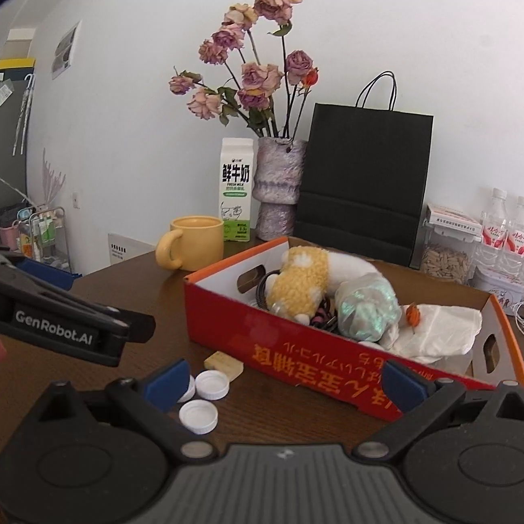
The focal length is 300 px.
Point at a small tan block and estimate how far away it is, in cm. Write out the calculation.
Position in the image: (219, 361)
Edges: (208, 357), (240, 374)
Apparent span = √((240 − 208)² + (374 − 357)²) = 36 px
True span ≈ 3.4 cm
Distance from the camera = focal length × true span / apparent span = 300 × 3.4 / 36 = 28.3 cm
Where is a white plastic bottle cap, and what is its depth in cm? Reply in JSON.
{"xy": [199, 415], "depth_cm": 20.9}
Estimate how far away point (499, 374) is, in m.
0.227
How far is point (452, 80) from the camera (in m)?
0.461
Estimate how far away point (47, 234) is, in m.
1.227
